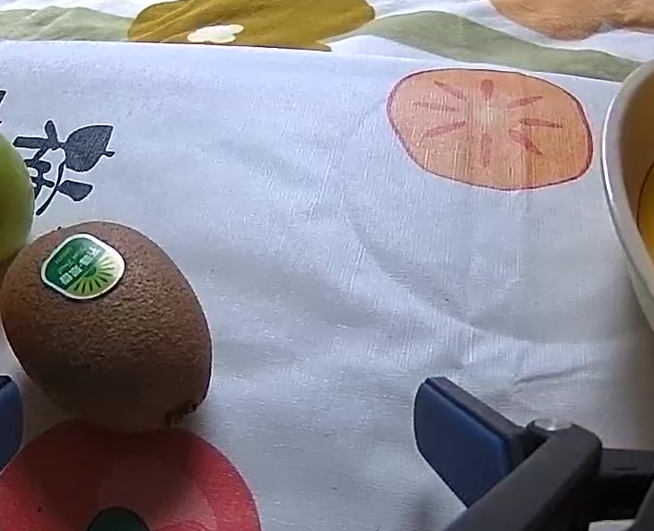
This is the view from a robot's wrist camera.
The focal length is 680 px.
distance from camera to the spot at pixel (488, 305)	20 centimeters
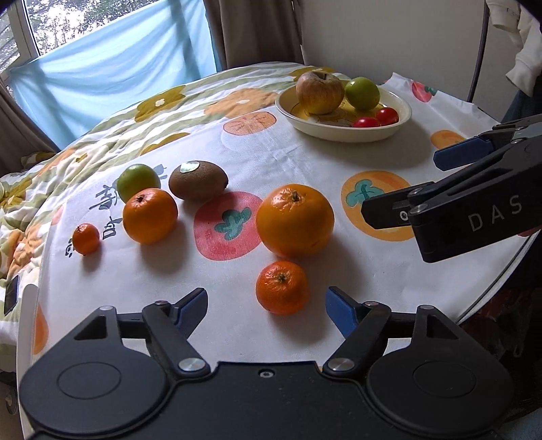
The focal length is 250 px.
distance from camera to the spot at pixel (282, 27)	115 centimeters
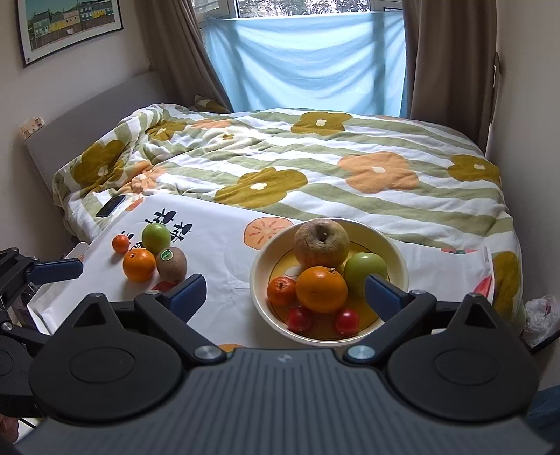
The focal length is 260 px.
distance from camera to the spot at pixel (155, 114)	124 centimeters
